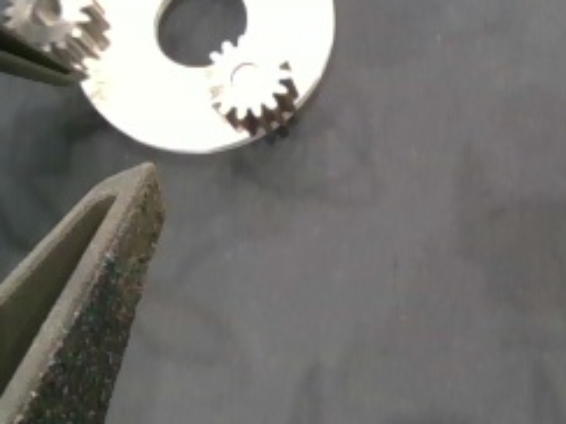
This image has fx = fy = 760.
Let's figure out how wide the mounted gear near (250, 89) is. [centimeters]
roughly 4.0 cm

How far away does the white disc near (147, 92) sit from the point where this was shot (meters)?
roughly 0.383 m

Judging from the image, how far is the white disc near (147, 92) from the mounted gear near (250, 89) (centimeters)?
roughly 6.7 cm

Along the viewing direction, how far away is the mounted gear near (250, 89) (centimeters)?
roughly 35.0 cm

